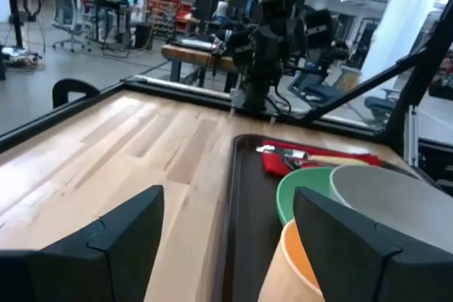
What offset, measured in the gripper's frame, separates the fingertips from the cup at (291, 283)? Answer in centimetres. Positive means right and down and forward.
4.4, 8.4, 4.0
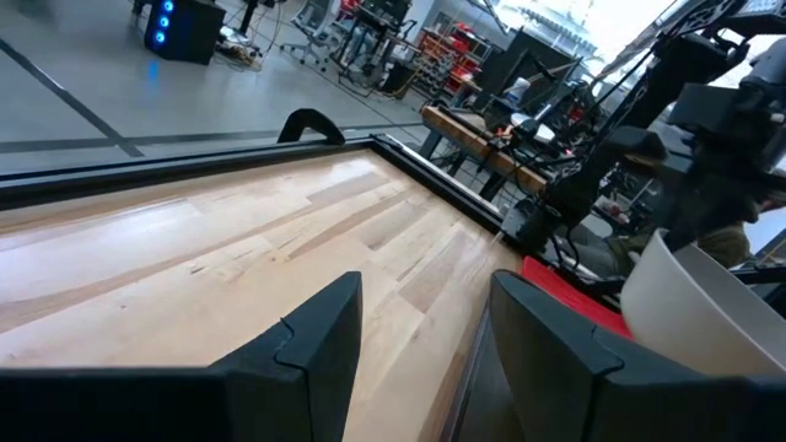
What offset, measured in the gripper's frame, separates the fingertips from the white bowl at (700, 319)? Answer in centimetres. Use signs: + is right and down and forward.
18.1, 8.5, 11.6
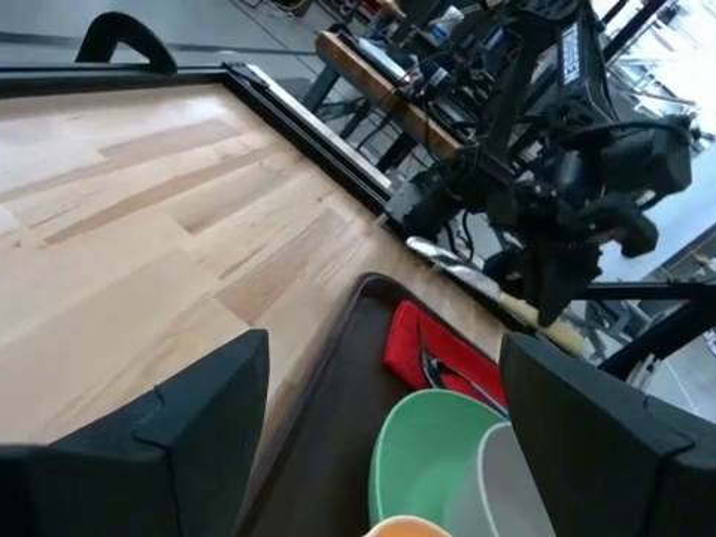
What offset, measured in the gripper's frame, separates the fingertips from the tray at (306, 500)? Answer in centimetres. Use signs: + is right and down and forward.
-3.6, 18.1, 13.8
